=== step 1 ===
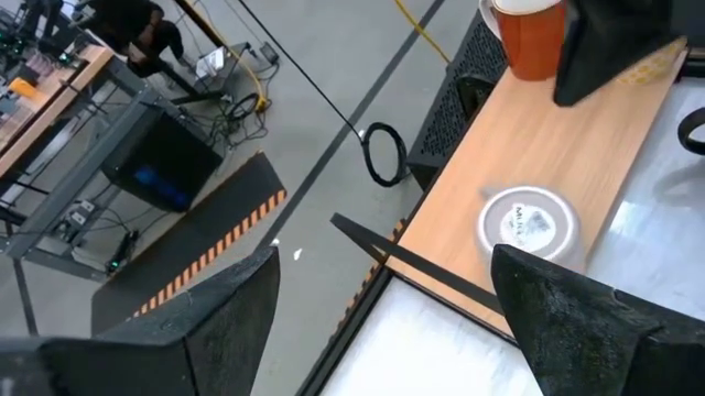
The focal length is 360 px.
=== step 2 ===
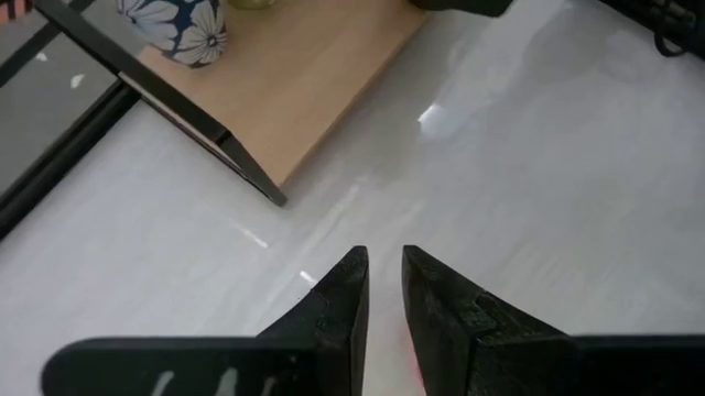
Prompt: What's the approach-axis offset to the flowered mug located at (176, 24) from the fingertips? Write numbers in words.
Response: twenty-one centimetres

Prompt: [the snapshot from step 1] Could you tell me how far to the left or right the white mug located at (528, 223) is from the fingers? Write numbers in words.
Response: fourteen centimetres to the right

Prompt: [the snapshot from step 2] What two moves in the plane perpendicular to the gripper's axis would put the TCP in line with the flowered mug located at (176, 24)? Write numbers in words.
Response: fifteen centimetres to the left and nine centimetres up

